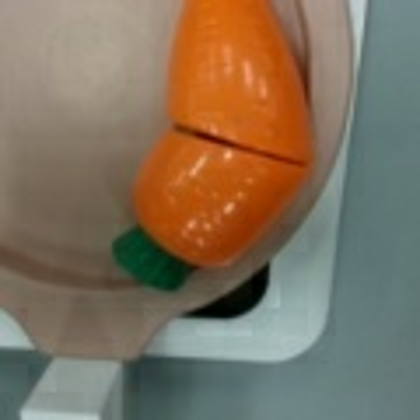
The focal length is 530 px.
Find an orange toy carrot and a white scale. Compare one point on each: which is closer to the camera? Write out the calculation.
Orange toy carrot: pixel (239, 152), depth ≈ 11.2 cm
White scale: pixel (292, 316), depth ≈ 16.8 cm
Depths: 11.2 < 16.8
Answer: orange toy carrot
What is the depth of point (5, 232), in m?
0.152
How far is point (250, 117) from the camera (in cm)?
11.1
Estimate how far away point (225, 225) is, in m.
0.118
